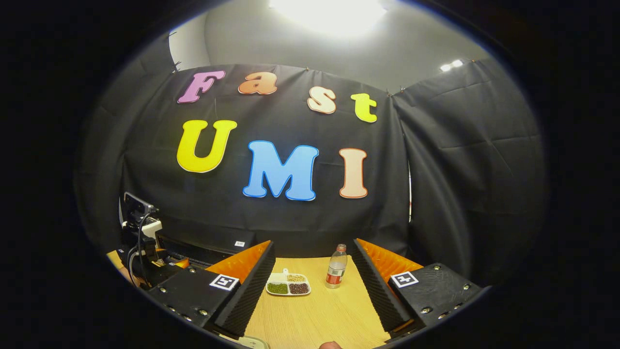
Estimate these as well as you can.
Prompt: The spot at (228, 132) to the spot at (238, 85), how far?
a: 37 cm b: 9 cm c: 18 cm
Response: a

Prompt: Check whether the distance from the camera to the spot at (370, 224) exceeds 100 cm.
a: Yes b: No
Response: b

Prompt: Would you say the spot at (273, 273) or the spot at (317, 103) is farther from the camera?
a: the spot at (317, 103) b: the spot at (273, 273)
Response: a

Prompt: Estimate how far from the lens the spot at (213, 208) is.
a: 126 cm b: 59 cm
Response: b

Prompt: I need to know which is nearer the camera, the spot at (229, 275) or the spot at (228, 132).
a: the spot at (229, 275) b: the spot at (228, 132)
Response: a

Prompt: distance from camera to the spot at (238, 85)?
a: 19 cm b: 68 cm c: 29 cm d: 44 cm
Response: b

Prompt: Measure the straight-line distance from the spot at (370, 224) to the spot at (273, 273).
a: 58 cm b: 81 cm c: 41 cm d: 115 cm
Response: a

